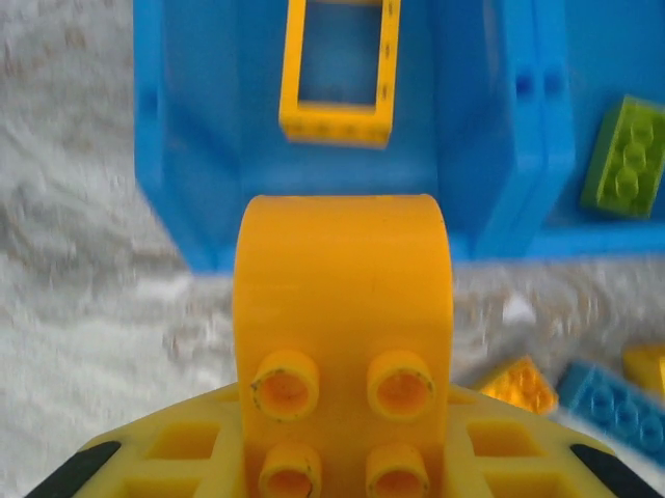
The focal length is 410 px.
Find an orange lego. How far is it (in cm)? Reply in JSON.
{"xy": [343, 296], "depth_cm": 5.9}
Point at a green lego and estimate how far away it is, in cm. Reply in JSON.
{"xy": [624, 173], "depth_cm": 23.5}
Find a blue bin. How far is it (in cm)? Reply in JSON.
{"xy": [493, 118], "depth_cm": 16.3}
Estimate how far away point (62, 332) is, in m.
0.261
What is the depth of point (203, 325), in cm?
25.9
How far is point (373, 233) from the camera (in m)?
0.062
